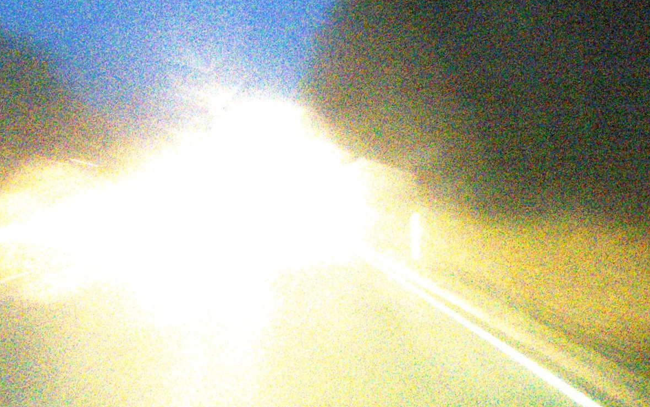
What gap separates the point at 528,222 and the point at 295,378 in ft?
40.3

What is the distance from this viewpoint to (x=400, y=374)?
762 cm

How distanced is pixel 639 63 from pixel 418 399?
1138cm

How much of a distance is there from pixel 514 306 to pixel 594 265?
287 centimetres

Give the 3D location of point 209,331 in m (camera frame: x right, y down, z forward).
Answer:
(-1.29, 1.36, 9.93)

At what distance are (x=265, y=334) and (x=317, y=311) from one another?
7.33 feet

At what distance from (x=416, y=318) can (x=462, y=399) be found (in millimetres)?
4452

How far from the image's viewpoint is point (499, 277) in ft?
53.3

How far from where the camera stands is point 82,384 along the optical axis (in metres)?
7.17

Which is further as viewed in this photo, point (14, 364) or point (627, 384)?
point (14, 364)

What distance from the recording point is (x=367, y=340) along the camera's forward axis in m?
9.46

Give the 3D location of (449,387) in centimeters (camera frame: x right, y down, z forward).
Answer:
(101, 142, 721)

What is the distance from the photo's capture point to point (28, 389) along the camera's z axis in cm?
701

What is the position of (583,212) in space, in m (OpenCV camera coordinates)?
(5.00, 0.17, 17.19)

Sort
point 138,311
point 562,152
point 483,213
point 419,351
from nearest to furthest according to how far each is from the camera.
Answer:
point 419,351 → point 138,311 → point 562,152 → point 483,213

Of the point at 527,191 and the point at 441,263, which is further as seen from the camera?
the point at 527,191

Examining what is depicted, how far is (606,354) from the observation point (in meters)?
8.11

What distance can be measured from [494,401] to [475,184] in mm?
20821

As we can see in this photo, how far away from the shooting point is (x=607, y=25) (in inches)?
692

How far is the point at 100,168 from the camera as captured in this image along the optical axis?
3107 cm

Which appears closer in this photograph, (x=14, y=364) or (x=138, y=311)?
(x=14, y=364)

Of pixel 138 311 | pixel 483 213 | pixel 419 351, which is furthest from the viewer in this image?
pixel 483 213

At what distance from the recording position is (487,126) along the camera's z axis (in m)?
31.8
